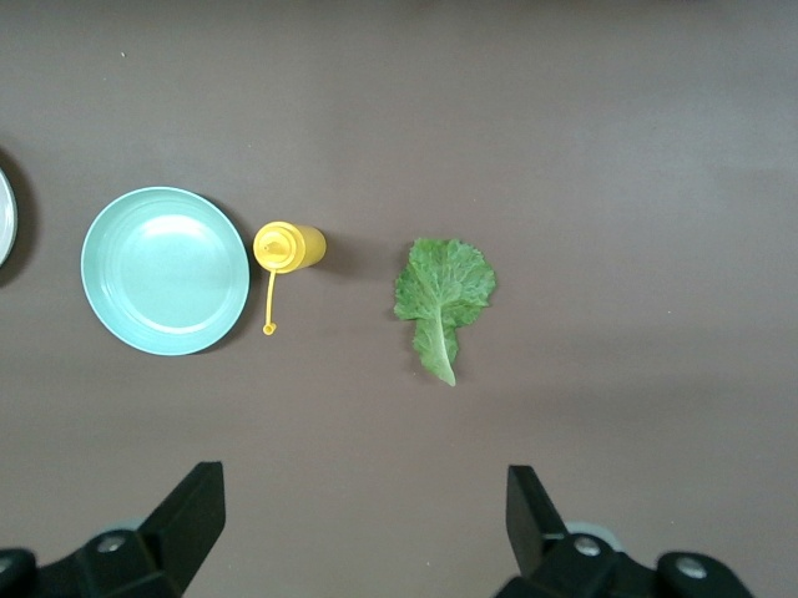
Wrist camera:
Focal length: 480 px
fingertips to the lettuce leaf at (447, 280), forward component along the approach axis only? ~40.9 centimeters
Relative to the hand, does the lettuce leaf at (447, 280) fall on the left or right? right
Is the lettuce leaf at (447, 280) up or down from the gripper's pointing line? up
